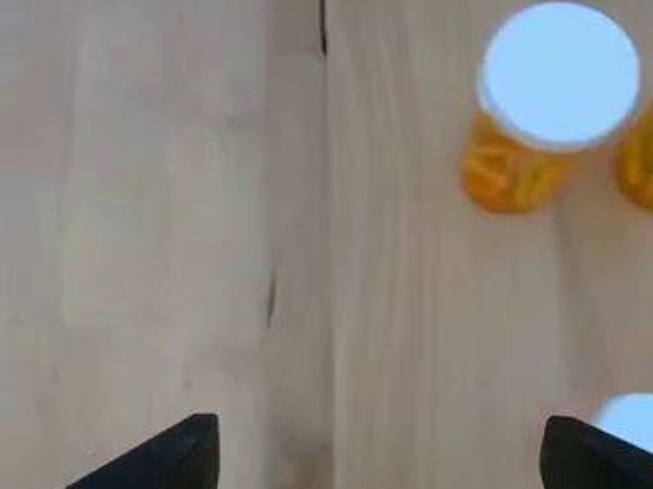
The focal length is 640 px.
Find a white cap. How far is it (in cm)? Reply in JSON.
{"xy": [560, 60], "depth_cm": 18.7}
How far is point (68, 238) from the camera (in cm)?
30.1
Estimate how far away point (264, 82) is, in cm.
31.2
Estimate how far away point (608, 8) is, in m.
0.262
